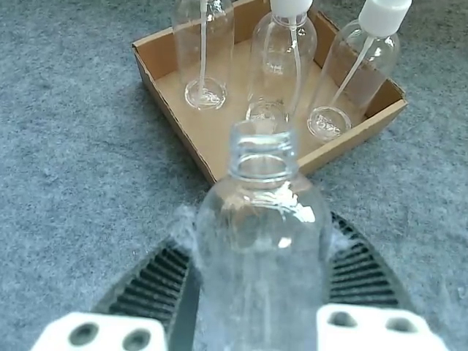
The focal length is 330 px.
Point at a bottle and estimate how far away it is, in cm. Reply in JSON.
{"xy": [364, 50], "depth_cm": 19.5}
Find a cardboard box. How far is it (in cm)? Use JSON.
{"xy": [202, 131], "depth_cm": 27.3}
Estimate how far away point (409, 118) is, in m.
0.289
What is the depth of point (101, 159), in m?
0.259
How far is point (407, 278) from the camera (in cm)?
22.9
